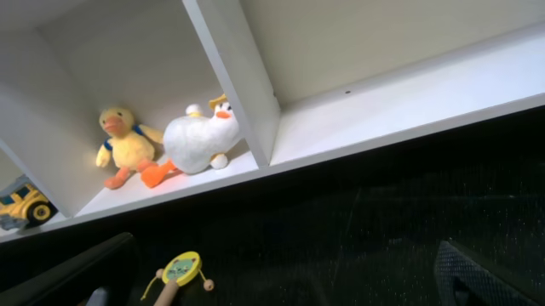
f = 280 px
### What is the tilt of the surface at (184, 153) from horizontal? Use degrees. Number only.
89

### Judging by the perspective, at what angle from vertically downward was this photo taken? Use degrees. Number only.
64

